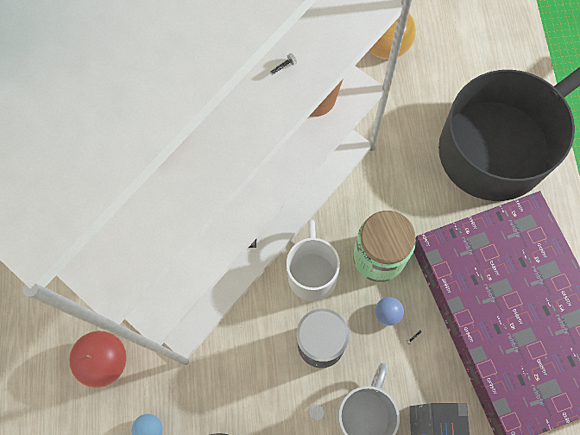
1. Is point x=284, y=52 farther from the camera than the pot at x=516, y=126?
No
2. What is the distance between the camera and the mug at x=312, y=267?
971 millimeters from the camera.
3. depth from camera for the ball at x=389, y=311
Close to 914 millimeters.
